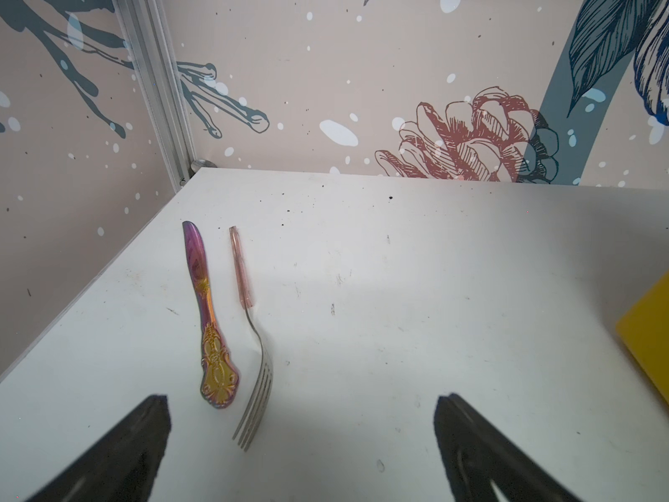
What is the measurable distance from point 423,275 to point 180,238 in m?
0.274

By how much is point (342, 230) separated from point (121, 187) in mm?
311

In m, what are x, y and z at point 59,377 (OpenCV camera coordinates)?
(-0.209, 0.090, 0.192)

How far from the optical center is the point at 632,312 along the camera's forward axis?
237mm

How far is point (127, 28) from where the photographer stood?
0.338 metres

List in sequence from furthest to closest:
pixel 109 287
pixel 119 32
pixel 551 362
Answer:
pixel 119 32 → pixel 109 287 → pixel 551 362

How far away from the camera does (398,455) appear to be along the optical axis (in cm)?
17.7

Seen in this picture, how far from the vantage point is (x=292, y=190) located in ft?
1.341

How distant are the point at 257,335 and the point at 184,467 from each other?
9.1 centimetres

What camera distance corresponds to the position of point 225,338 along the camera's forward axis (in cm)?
22.5

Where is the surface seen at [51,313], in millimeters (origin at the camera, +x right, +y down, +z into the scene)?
(-312, 64, 276)

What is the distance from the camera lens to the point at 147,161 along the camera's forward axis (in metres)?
0.405

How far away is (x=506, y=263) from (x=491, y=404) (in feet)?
0.508

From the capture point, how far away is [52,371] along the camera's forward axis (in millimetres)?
195

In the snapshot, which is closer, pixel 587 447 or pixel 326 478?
pixel 326 478

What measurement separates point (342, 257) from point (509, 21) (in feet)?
1.163

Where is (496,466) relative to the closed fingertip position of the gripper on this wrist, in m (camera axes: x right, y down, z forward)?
(0.049, -0.001, -0.023)

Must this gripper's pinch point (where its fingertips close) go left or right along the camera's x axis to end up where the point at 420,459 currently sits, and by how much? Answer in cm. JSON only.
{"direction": "right", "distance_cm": 6.1}

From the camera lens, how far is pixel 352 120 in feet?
1.455

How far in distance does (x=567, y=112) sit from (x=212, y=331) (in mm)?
534

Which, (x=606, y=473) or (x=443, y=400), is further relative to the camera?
(x=606, y=473)

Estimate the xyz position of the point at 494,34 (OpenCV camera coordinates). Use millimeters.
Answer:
(202, -262, 383)

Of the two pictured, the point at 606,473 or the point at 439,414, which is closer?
the point at 439,414

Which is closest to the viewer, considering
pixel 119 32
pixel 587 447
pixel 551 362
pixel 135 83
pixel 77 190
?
pixel 587 447

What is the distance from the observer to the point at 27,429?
0.546ft

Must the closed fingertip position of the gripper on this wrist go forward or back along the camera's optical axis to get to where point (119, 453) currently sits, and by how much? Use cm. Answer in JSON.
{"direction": "back", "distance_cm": 3.0}

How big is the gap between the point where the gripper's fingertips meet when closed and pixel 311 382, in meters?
0.117
